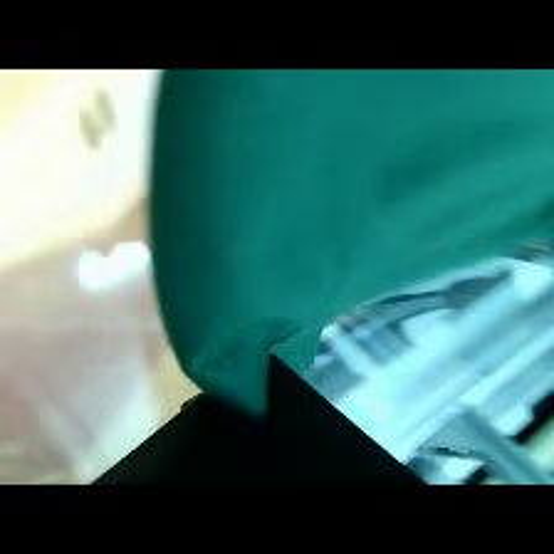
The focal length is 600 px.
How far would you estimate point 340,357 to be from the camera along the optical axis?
32.3 cm

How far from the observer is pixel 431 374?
15.15 inches

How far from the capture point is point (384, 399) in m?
0.367
